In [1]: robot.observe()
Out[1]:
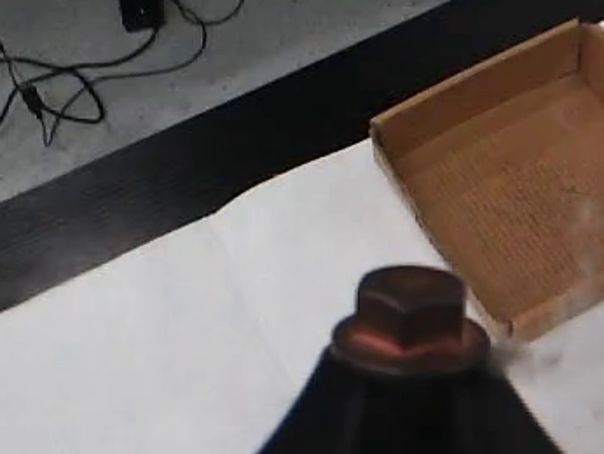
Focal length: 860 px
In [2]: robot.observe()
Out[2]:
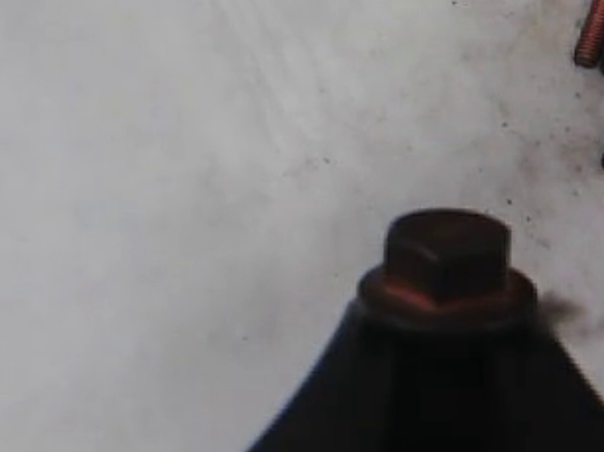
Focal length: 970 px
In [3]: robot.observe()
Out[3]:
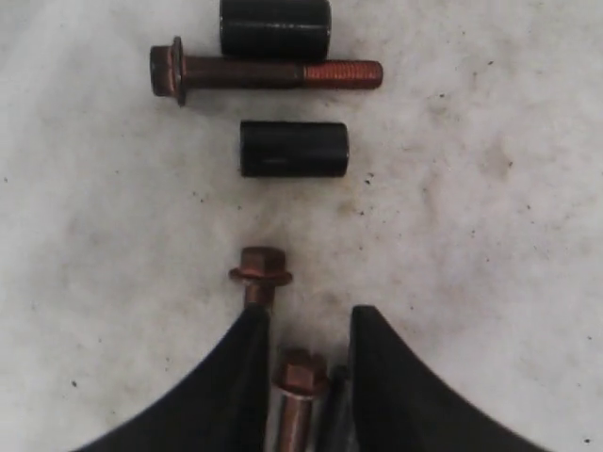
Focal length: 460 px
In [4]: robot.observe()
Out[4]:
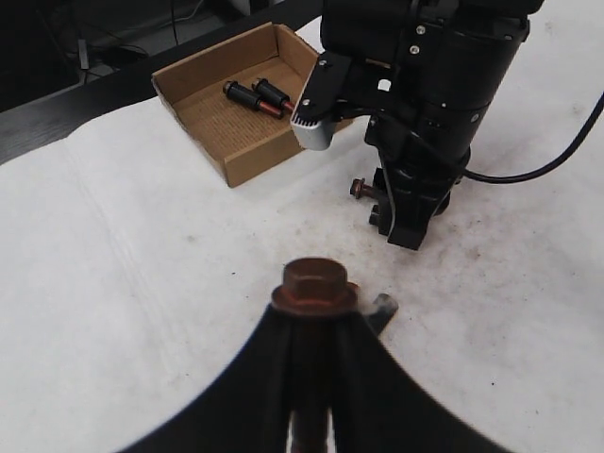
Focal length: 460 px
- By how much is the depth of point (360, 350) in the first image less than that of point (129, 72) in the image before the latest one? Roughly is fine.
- 0.05 meters
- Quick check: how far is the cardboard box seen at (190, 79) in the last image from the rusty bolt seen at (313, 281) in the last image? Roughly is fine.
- 0.46 meters
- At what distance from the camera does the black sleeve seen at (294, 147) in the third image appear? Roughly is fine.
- 0.14 meters
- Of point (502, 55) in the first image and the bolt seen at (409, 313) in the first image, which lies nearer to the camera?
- the bolt seen at (409, 313) in the first image
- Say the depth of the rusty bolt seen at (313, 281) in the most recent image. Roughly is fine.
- 0.10 meters
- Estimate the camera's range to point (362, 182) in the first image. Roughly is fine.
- 0.53 meters
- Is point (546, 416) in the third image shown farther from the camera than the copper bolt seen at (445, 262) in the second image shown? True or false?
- true
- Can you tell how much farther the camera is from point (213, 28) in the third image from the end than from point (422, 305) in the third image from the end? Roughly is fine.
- 0.23 meters
